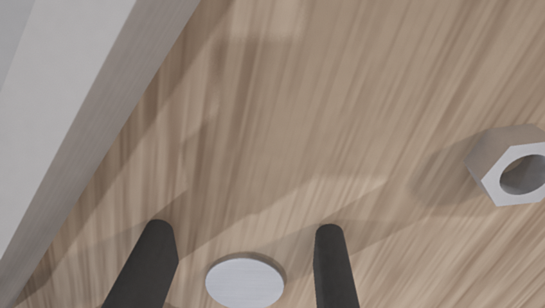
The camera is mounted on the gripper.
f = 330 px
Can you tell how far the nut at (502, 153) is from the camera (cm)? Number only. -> 6.9
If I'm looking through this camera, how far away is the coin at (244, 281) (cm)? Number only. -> 10.0
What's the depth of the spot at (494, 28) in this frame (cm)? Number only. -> 6.4
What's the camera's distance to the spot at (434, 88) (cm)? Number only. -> 7.1
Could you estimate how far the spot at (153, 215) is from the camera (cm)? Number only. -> 9.0
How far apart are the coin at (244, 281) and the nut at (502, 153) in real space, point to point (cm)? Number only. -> 7.6
